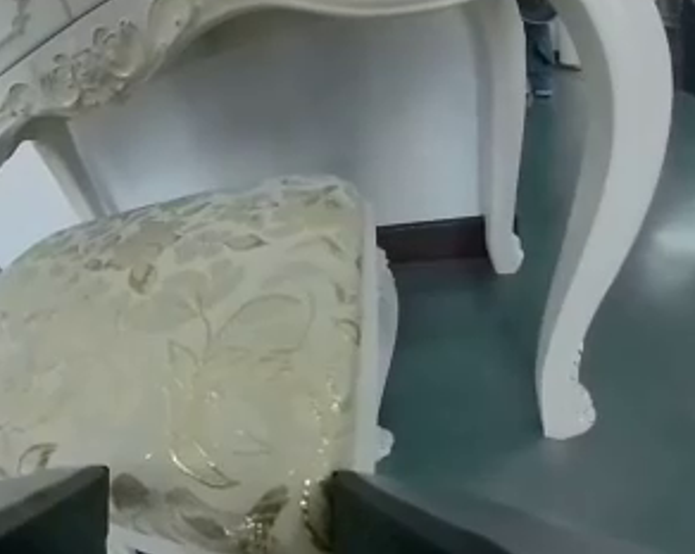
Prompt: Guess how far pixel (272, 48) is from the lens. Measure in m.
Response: 0.591 metres

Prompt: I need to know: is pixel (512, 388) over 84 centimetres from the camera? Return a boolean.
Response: false

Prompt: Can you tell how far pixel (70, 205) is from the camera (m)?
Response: 0.729 metres

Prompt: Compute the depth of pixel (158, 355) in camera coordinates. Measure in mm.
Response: 104 millimetres

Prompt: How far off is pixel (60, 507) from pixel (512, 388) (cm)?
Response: 63.1 centimetres

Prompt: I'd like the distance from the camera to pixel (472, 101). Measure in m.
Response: 0.649 metres

